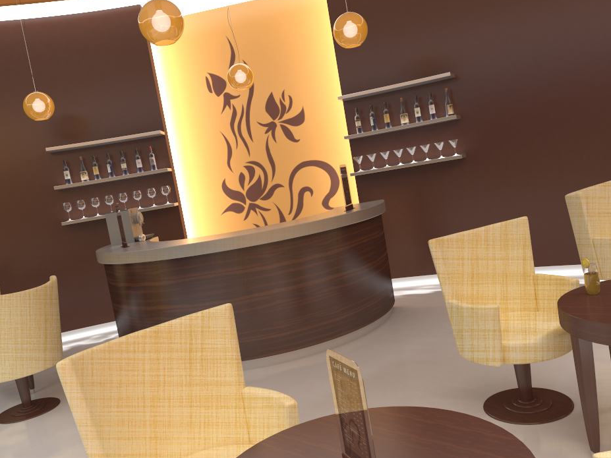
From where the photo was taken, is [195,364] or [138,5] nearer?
[195,364]

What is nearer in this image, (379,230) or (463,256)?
(463,256)

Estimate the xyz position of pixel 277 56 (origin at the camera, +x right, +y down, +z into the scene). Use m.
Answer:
(-0.36, -2.24, 7.59)

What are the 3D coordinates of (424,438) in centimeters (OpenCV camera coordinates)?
(34, 60, 167)

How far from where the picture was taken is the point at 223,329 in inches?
92.9

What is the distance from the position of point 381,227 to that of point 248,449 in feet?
13.1

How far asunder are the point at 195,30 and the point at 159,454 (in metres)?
6.52

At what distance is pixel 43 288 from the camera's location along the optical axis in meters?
4.47

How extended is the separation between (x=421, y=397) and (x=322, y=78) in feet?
16.2

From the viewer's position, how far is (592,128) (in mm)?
5732

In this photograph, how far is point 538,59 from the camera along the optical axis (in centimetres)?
590

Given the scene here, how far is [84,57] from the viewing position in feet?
22.8

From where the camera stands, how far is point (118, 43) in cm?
700

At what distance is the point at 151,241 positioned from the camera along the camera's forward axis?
5.57m

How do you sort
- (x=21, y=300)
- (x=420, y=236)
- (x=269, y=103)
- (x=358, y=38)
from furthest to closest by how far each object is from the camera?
(x=269, y=103), (x=420, y=236), (x=358, y=38), (x=21, y=300)

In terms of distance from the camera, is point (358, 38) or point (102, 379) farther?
point (358, 38)

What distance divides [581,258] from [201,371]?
10.9 ft

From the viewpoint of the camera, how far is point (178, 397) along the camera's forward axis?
2328 millimetres

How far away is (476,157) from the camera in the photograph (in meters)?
6.36

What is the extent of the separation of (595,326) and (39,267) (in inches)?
248

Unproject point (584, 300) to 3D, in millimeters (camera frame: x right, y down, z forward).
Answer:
(1316, 335, 2751)

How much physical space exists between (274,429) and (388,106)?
5.03 m

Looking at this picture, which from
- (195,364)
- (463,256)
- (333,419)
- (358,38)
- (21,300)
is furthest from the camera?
(358,38)
